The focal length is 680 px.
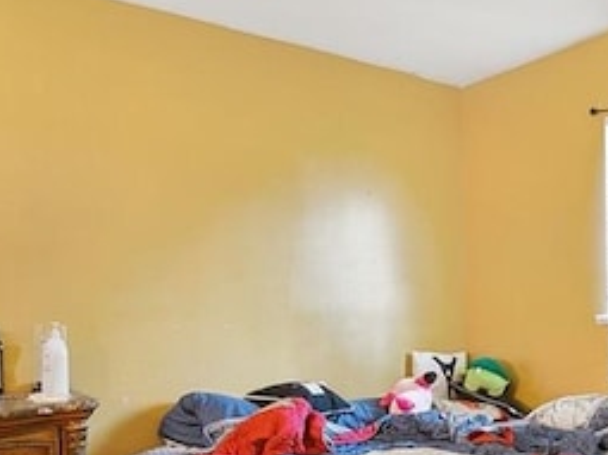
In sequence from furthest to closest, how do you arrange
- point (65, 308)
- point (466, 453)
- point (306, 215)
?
point (306, 215), point (65, 308), point (466, 453)

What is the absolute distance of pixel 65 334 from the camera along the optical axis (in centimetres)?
316

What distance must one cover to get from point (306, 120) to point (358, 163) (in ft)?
1.29

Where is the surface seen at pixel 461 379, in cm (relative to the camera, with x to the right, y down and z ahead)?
(96, 93, 399)

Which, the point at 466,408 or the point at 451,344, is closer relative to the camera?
the point at 466,408

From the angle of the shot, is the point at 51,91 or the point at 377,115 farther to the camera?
the point at 377,115

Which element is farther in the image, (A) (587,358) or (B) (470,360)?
(B) (470,360)

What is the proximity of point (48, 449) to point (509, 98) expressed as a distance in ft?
10.1

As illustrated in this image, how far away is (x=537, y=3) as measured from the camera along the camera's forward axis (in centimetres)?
322

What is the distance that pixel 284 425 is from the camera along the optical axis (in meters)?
2.66

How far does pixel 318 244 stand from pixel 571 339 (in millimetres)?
1508

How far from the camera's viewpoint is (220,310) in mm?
3537

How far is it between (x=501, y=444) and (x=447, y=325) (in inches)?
72.4

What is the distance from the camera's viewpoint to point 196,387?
135 inches

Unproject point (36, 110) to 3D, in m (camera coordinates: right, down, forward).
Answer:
(-1.09, -0.47, 3.25)

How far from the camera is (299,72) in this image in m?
3.90

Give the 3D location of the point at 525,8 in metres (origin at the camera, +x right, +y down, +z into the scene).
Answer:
(1.07, -1.04, 3.28)

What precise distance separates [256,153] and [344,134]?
1.87ft

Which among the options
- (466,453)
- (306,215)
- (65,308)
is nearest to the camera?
(466,453)

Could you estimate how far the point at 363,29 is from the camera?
12.1ft

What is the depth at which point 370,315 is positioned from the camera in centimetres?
399

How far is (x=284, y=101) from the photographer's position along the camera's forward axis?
3841mm

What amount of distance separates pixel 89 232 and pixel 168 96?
0.75 meters
